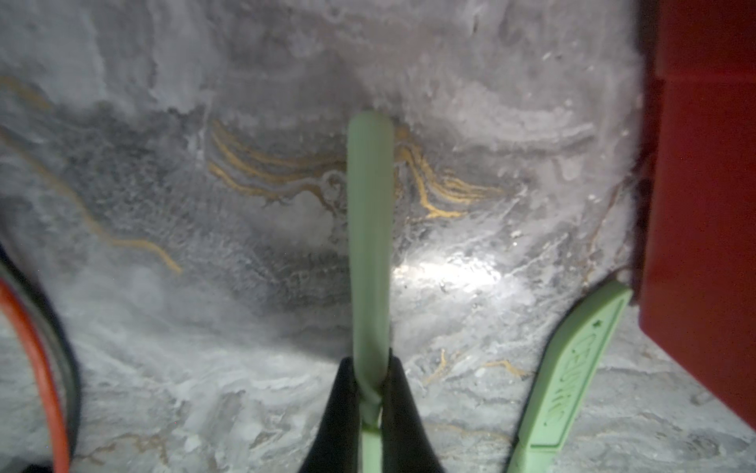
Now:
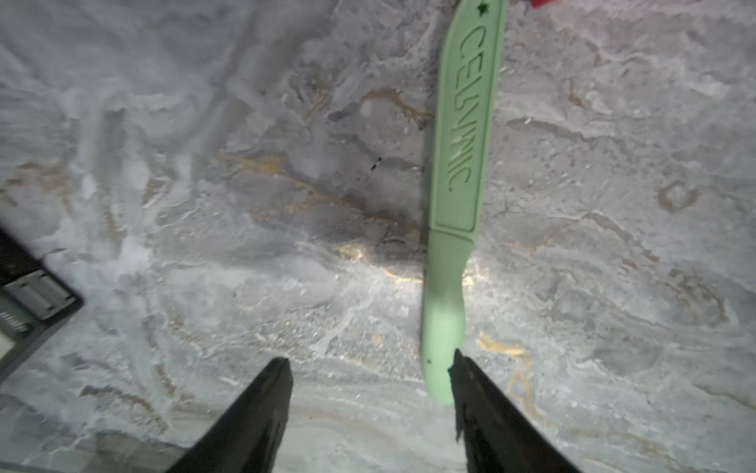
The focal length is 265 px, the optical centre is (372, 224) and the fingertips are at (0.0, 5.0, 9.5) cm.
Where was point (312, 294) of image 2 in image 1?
out of view
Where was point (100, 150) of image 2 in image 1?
[212, 418]
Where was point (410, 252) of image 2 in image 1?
[496, 449]
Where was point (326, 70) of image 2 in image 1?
[451, 352]
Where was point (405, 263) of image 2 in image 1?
[491, 456]
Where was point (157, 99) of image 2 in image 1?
[281, 381]
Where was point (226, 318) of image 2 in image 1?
out of view
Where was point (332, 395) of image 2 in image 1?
out of view
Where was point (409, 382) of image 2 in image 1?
out of view
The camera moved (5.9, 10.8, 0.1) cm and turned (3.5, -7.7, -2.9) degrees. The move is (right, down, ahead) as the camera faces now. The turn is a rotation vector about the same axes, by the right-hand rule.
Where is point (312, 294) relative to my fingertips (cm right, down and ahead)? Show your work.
In image 1: out of view, so can't triangulate
Depth ≈ 13.0 cm
Right of the camera ≈ -2.9 cm
Down from the camera ≈ 3.2 cm
Offset = (right, down, depth) − fingertips = (-2.9, 3.2, 13.0) − (0.0, 5.0, 9.5) = (-2.9, -1.8, 3.5) cm
Between the fingers? no
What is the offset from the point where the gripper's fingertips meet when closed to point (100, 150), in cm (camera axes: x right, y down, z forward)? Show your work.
In image 1: (212, 418)
Lens distortion: small
Corrected for the turn = (212, 418) rotated by (-3.5, 7.7, 2.9) degrees = (242, 421)
Disparity in y = 421 − 150 = 271 px
Pixels from centre = 421 − 224 = 197 px
Depth = (focal length × move down − pixels from centre × move ahead) / disparity = (265 × 10.8 − 197 × 0.1) / 271 = (2862 − 19.7) / 271 = 2842.3 / 271 = 10.5 cm
Right of the camera ≈ -10.8 cm
Down from the camera ≈ -2.7 cm
Offset = (right, down, depth) − fingertips = (-10.8, -2.7, 10.5) − (0.0, 5.0, 9.5) = (-10.8, -7.7, 1.0) cm
Between the fingers? no
